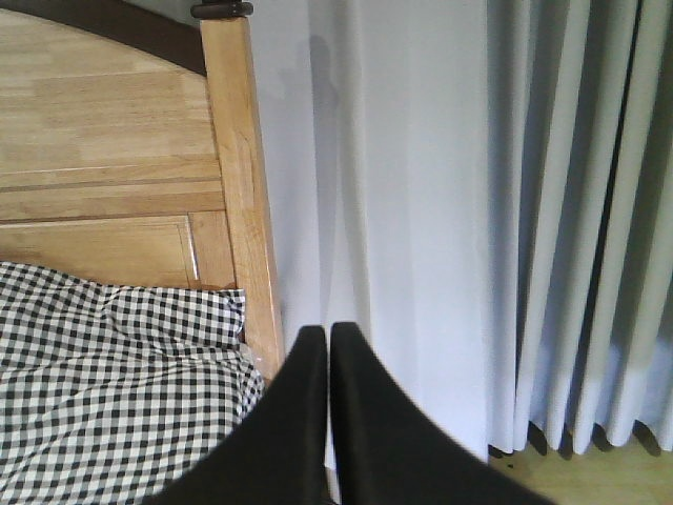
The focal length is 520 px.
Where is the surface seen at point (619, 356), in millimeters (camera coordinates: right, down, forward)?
(659, 286, 1185)

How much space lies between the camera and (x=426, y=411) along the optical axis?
1.034 m

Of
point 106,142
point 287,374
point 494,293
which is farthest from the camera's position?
point 494,293

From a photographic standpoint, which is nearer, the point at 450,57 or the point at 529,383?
the point at 450,57

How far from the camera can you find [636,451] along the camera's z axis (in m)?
1.273

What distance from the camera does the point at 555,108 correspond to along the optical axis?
972mm

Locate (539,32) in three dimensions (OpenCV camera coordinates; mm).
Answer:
(389, -359, 962)

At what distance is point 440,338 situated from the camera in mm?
1008

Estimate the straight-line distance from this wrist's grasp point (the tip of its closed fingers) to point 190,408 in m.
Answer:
0.633

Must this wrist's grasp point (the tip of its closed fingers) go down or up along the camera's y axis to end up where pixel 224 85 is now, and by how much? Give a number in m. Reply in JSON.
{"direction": "up", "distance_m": 0.241}

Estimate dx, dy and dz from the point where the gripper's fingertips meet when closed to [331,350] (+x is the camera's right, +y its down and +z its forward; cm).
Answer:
(0.1, -0.6, -1.6)

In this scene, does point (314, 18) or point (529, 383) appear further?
point (529, 383)

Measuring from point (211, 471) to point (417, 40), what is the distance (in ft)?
2.967

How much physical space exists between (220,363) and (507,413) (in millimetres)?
747

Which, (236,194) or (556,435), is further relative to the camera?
(556,435)

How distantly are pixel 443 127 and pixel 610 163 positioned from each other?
346 mm

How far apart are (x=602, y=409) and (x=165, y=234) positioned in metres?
1.086

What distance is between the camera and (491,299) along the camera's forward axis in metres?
1.099

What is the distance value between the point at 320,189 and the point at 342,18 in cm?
30.0

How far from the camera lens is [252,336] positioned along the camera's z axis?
0.871 m

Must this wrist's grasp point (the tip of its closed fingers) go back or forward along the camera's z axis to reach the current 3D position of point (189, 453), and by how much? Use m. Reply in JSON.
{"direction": "forward", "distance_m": 0.535}

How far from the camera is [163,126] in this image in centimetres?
81.9

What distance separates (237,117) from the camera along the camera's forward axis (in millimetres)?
798

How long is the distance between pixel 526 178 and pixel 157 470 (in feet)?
2.700

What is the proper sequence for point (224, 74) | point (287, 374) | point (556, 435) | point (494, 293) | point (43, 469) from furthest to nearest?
point (556, 435) → point (494, 293) → point (224, 74) → point (43, 469) → point (287, 374)

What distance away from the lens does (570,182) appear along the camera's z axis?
1062 mm

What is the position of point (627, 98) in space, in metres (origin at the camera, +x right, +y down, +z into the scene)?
(0.553, -0.240, 0.970)
